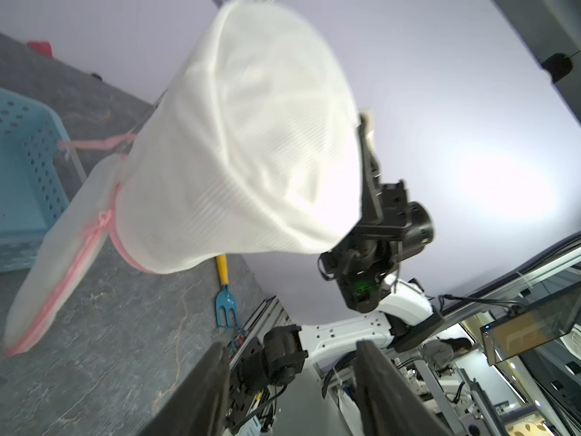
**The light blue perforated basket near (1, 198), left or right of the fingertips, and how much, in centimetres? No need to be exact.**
left 38 centimetres

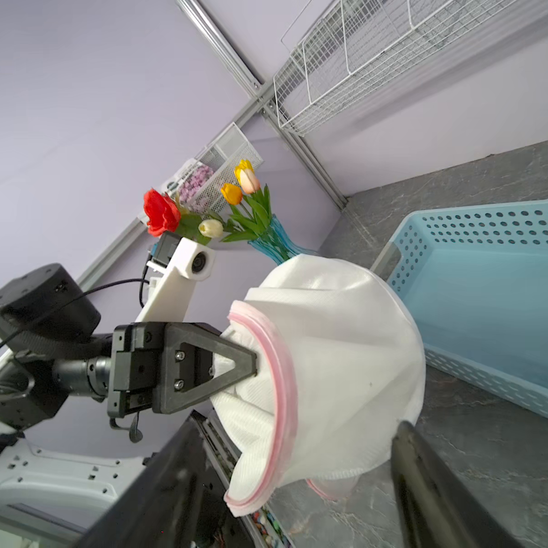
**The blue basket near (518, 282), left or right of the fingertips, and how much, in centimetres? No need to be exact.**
right 29 centimetres

